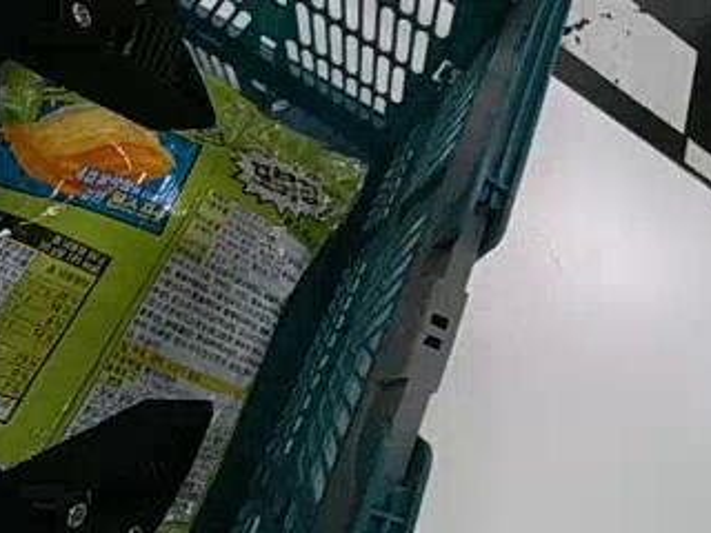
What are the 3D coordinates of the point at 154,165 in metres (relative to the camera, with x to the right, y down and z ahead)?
(-0.093, -0.047, 0.232)

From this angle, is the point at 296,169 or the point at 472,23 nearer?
the point at 472,23

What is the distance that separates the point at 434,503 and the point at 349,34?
24.9 cm

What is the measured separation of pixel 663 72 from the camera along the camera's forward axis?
1587 millimetres

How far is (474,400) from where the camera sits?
28.1 cm

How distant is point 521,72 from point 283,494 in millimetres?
160

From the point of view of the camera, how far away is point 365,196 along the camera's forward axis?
10.94 inches

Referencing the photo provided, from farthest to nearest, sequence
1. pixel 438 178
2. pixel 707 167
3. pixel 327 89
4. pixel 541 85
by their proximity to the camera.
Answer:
pixel 707 167 → pixel 327 89 → pixel 438 178 → pixel 541 85

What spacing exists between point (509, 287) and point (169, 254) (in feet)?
0.662

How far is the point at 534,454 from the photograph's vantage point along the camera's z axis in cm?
28.7

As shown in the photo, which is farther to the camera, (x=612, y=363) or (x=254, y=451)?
(x=612, y=363)

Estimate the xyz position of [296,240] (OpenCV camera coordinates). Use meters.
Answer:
(-0.029, -0.013, 0.245)

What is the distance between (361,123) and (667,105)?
1.724 metres

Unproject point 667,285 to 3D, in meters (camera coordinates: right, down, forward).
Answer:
(0.239, 0.015, 0.349)

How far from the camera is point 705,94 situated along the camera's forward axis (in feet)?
5.399

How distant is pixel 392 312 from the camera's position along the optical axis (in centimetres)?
14.2

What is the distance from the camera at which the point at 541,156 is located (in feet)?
1.107

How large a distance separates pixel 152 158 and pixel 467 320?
0.193 m

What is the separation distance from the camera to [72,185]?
0.724 feet

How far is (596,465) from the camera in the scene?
0.298 m

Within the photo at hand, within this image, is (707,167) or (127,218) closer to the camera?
(127,218)

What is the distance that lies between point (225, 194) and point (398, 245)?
102mm

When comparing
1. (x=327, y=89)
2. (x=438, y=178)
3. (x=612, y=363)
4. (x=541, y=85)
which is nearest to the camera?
(x=541, y=85)
